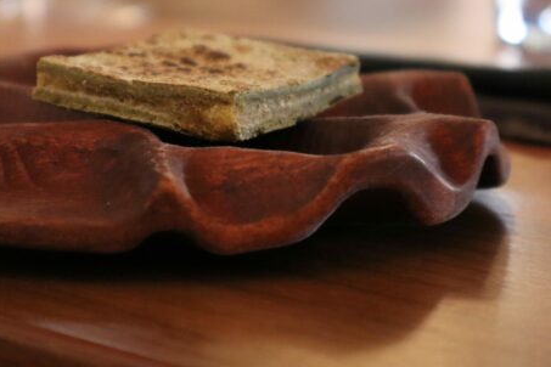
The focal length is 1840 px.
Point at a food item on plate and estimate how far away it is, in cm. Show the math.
Location: (201, 84)
Edges: (38, 82), (359, 84)
Size in pixels = sqrt((359 - 38)^2 + (84 - 82)^2) = 321 px
Actual size: about 7.0 cm
Distance = focal length * actual size / size in pixels = 1840 * 7.0 / 321 = 40.1 cm
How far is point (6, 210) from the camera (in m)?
0.369
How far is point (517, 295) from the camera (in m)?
0.366
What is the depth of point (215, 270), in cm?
37.0
